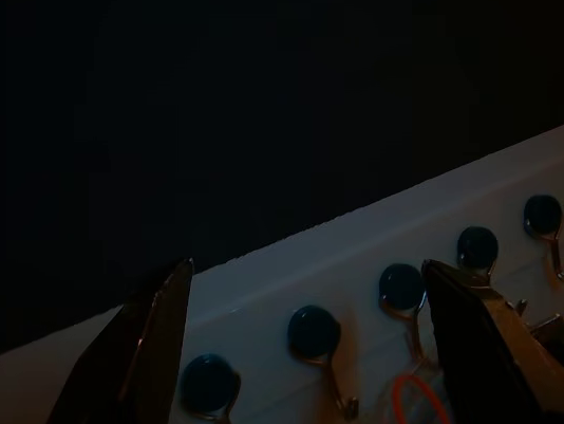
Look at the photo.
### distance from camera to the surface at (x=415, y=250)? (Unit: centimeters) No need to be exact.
~18 cm

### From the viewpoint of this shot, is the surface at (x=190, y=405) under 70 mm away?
No

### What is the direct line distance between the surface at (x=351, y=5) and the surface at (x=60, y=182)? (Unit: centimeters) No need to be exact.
~14 cm

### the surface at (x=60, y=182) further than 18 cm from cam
No

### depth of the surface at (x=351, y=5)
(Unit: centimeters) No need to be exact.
~18 cm

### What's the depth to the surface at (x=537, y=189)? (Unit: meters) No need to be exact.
~0.21 m

